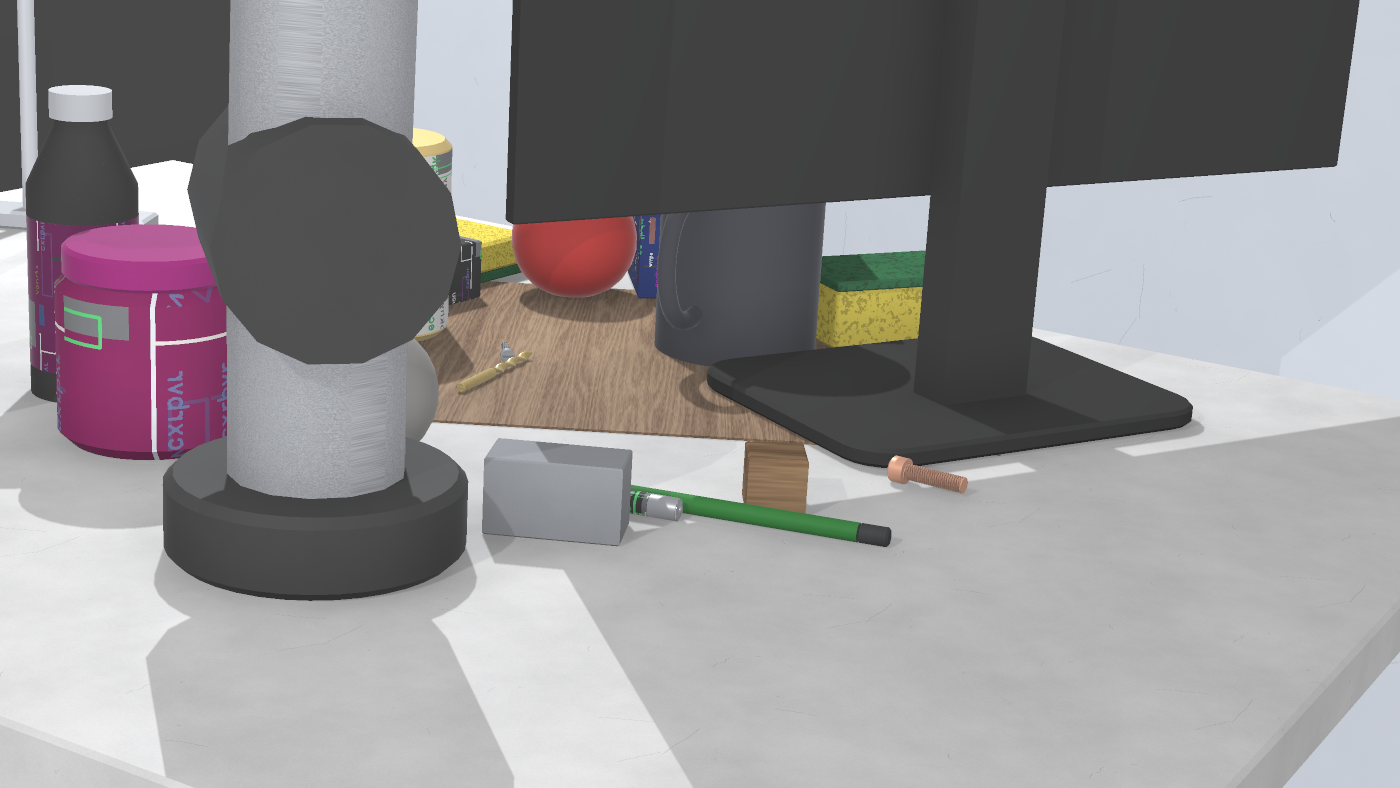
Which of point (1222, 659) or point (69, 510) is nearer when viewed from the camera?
point (1222, 659)

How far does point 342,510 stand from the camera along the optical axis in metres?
0.912

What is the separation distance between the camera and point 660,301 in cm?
123.1

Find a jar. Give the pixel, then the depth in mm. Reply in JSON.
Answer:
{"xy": [139, 343], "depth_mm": 1042}

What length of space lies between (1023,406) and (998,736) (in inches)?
15.22

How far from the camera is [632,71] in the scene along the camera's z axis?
1.065 m

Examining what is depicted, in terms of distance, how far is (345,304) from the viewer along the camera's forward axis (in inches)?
34.93

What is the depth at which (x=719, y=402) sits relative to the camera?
1.200 m

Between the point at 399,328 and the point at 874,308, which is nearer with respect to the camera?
the point at 399,328

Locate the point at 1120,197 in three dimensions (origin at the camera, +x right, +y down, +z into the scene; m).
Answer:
(0.288, -0.134, 1.572)

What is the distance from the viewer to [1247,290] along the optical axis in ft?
5.052

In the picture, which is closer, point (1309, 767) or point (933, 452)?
point (933, 452)

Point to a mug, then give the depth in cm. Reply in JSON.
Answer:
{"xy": [738, 282], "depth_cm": 124.9}

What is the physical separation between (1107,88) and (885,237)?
1.530ft

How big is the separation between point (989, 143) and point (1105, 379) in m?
0.169

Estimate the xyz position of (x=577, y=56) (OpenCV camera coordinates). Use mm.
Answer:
(-56, -154, 1048)

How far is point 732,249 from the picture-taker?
1.244 metres

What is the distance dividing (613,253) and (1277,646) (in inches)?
21.92

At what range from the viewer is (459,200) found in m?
1.869
